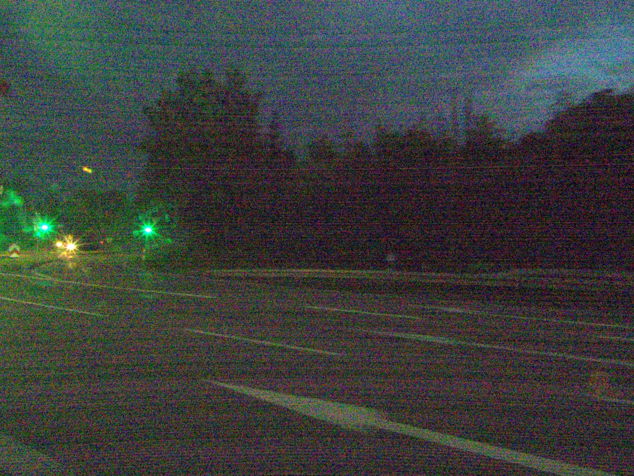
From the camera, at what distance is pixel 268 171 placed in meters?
27.9

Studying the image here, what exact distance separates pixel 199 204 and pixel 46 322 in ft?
76.1

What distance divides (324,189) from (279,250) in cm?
413

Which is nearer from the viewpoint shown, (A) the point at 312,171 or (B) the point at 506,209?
(B) the point at 506,209

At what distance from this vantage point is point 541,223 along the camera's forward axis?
14.5 m

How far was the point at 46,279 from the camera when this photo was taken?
15.7 metres

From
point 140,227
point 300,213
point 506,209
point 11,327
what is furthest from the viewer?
point 140,227

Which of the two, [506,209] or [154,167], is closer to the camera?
[506,209]

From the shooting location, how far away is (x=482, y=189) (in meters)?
16.0

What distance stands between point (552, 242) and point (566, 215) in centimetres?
101

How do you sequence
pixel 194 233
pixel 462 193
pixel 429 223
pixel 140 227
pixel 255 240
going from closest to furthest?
pixel 429 223 < pixel 462 193 < pixel 255 240 < pixel 194 233 < pixel 140 227

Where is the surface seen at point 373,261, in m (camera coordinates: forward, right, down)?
(18.59, 2.64, 1.09)

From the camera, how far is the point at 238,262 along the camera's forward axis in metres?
22.9

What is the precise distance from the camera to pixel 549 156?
14687mm

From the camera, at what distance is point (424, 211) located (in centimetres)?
1774

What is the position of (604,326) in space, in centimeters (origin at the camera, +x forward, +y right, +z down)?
(824, 584, 173)

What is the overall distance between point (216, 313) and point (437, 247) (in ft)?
34.7

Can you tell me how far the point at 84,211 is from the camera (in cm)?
5734

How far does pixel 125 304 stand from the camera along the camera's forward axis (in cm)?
965

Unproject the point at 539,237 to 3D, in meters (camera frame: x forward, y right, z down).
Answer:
(14.50, 7.98, -0.03)

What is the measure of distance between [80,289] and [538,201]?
54.2 ft

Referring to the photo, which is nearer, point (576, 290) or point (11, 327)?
point (11, 327)

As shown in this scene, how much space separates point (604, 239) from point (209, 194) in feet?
63.2
